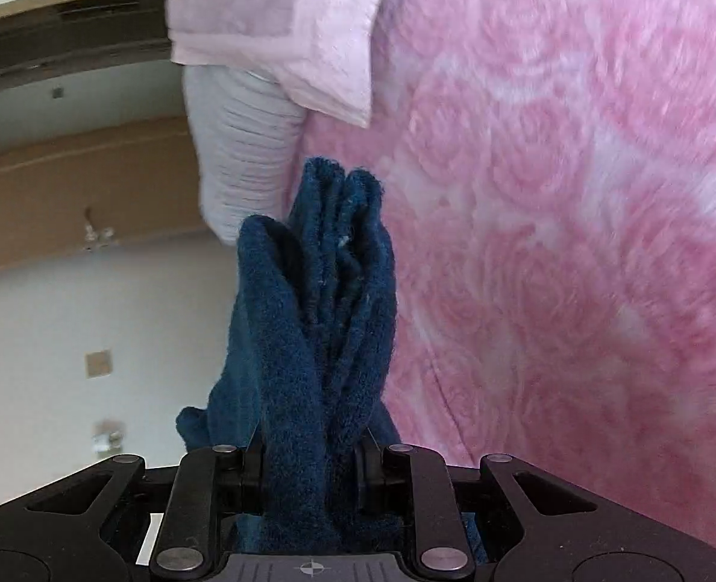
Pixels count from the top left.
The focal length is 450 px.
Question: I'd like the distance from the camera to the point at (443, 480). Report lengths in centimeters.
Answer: 8.2 cm.

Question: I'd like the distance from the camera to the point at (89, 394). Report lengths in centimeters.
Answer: 129.2 cm.

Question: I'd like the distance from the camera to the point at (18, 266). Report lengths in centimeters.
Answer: 138.0 cm.

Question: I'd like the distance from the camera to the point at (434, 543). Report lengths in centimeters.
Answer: 6.1 cm.

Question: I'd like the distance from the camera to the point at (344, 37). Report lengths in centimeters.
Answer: 41.7 cm.

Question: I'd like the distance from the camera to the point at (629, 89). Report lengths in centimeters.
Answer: 22.8 cm.

